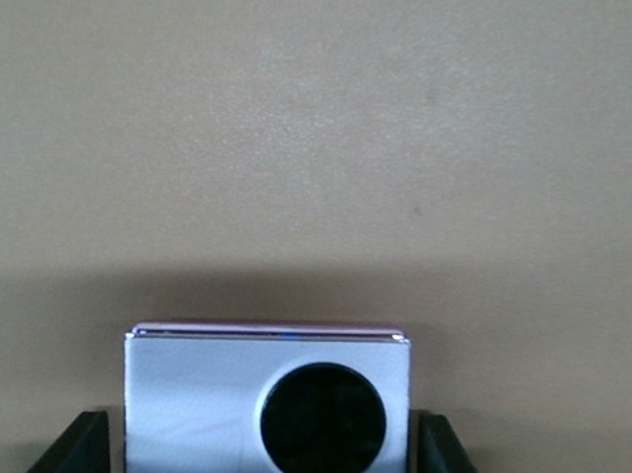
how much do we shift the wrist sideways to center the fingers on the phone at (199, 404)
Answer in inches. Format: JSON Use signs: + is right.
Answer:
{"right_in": -0.6}
